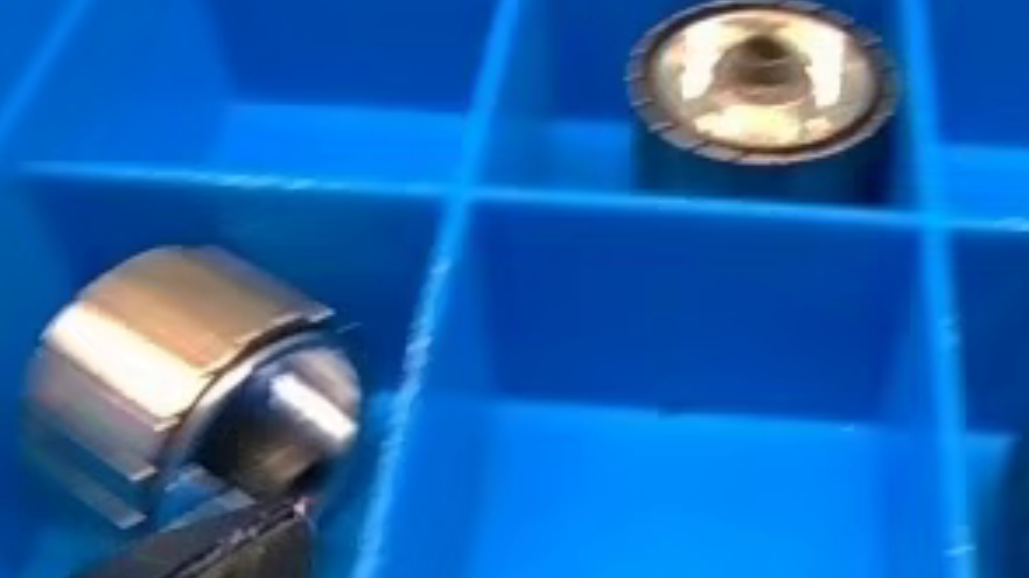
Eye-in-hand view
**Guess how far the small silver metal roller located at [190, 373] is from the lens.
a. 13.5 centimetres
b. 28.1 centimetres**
a

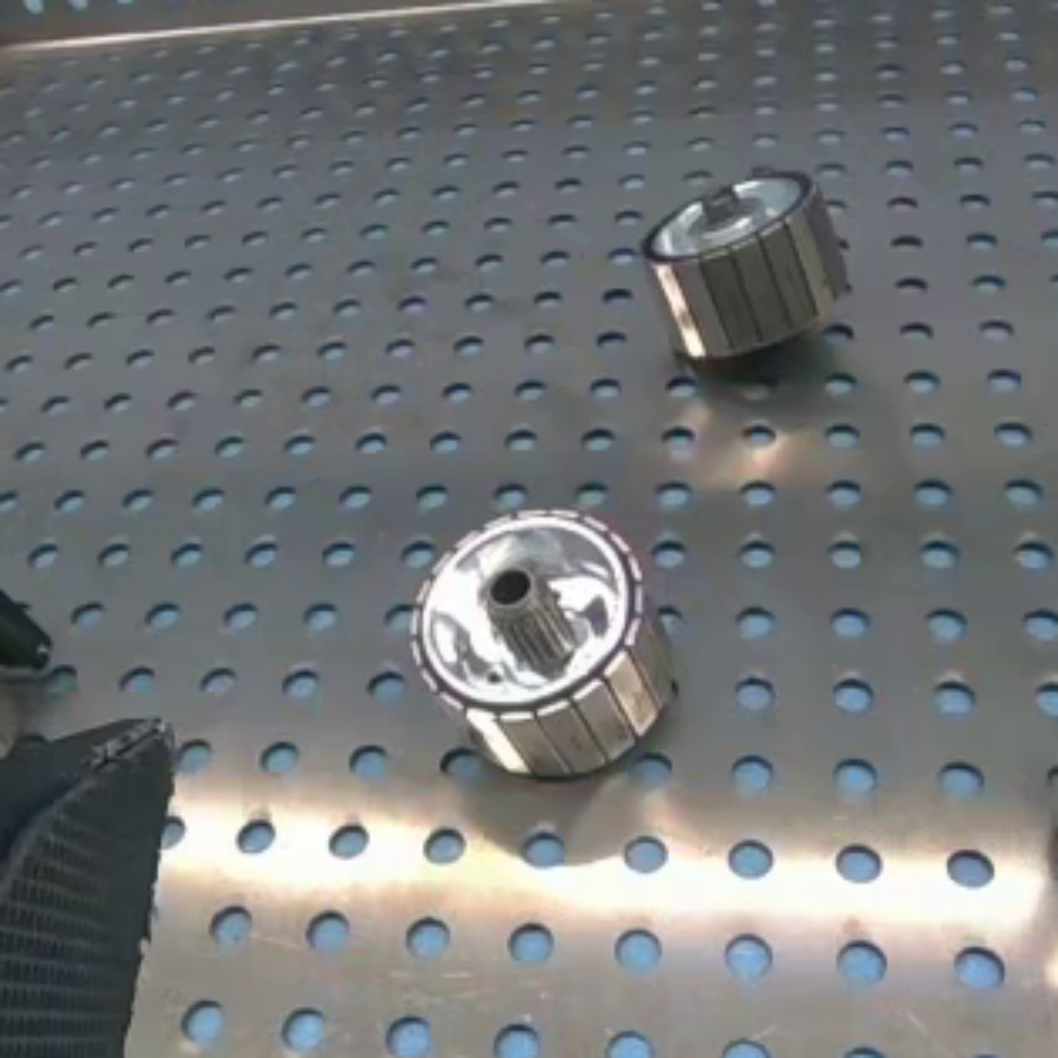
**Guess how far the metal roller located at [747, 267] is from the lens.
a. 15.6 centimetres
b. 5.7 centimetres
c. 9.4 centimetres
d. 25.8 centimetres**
d

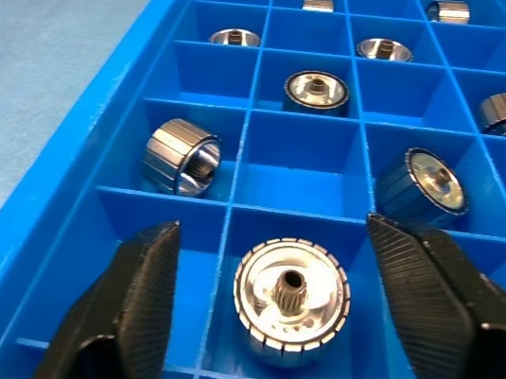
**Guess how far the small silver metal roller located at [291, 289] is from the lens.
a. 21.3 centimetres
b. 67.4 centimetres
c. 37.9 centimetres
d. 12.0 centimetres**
d

